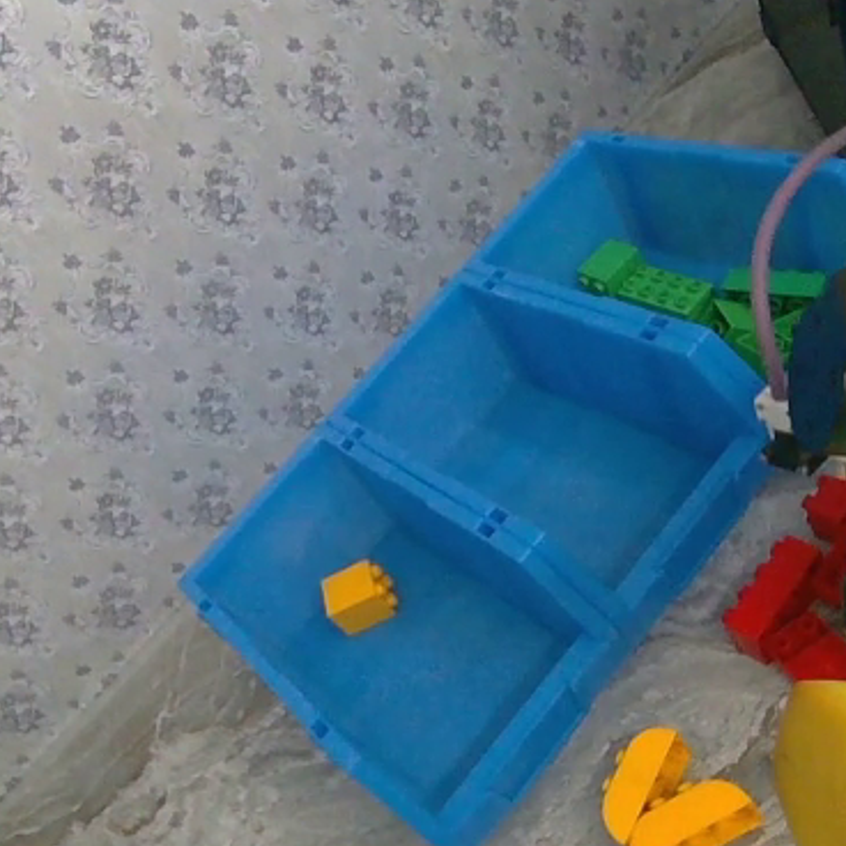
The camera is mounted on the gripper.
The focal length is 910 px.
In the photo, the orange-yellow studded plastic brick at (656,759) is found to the right of the gripper.
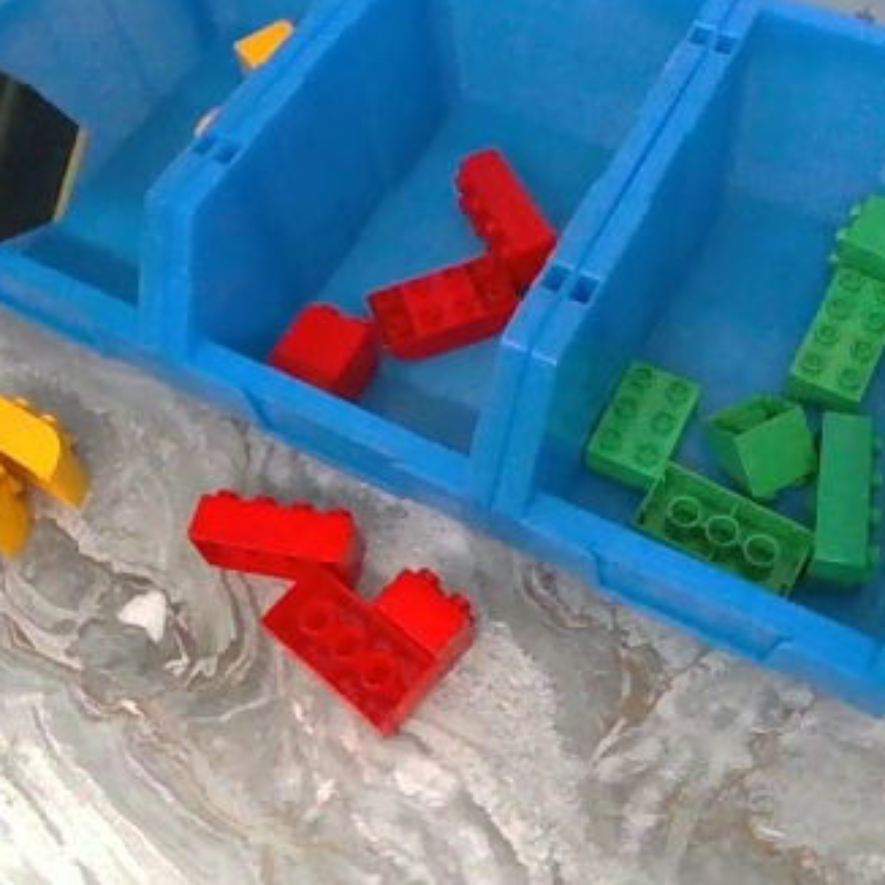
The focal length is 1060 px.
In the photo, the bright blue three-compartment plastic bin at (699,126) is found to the right of the gripper.
